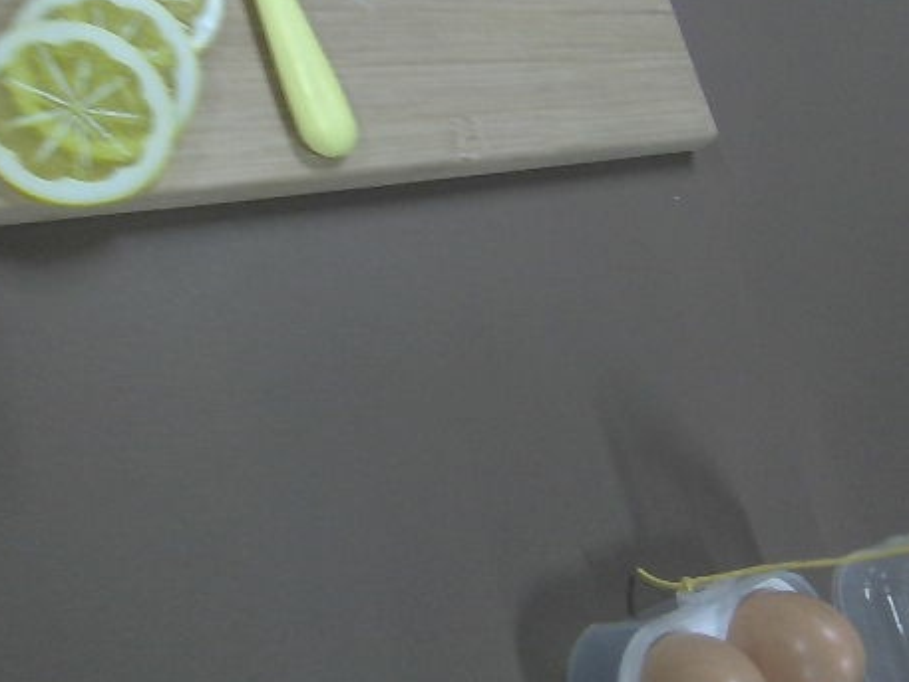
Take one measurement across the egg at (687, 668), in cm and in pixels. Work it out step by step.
Physical span ≈ 3.5 cm
Opposite edges: (643, 668), (756, 668)
Span in pixels = 756 − 643 = 113 px
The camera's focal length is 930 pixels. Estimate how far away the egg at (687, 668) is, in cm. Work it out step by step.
Distance = focal length × physical span / span in pixels = 930 × 3.5 / 113 = 28.8 cm
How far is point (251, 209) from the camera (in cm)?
32.3
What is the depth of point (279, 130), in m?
0.319
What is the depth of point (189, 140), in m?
0.302
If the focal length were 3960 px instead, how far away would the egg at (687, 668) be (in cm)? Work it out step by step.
Distance = focal length × physical span / span in pixels = 3960 × 3.5 / 113 = 122.7 cm
